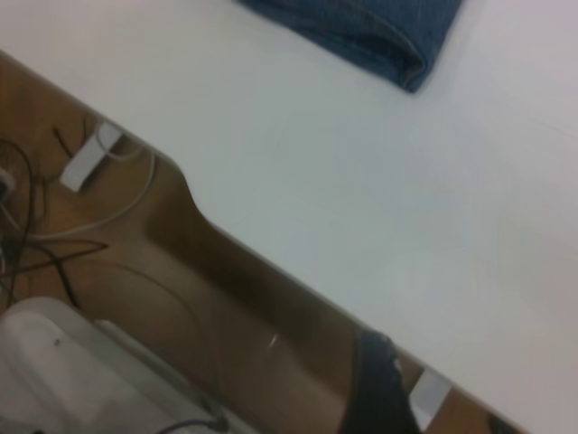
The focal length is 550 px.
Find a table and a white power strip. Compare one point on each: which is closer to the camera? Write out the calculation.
Table: pixel (379, 199), depth: about 39.9 cm
White power strip: pixel (86, 163), depth: about 147.3 cm
Comparison: 39.9 < 147.3
Answer: table
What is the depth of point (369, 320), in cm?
37.5
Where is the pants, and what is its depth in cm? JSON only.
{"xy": [379, 32], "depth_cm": 42.1}
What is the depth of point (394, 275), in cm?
38.2
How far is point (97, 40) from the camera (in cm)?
46.3
